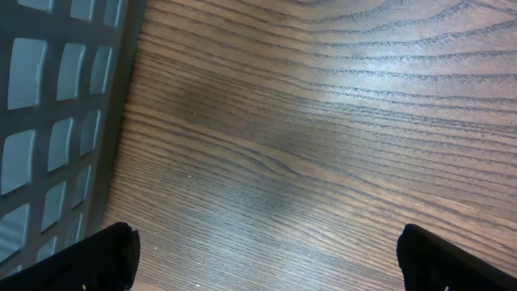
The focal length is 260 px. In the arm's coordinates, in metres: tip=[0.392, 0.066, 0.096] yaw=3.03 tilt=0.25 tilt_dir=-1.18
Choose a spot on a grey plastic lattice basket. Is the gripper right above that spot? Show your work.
Grey plastic lattice basket: at (65, 63)
Going straight down, the gripper lands at: (275, 158)
Offset right in the picture ~ -0.086 m
Offset up in the picture ~ 0.063 m
Picture right, in the arm's axes = (cos(yaw), sin(yaw)) = (cos(3.03), sin(3.03)) = (-0.994, 0.111)
Picture up, in the arm's axes = (-sin(yaw), cos(yaw)) = (-0.111, -0.994)
Move = offset right * picture right + offset up * picture up = -0.086 * (-0.994, 0.111) + 0.063 * (-0.111, -0.994) = (0.078, -0.072) m
Target = tip + move = (0.392, 0.066) + (0.078, -0.072) = (0.470, -0.006) m
Distance to move = sqrt(0.078**2 + (-0.072)**2) = 0.106 m
Lined up (within 0.02 m)? 0.106 >= 0.02, so no
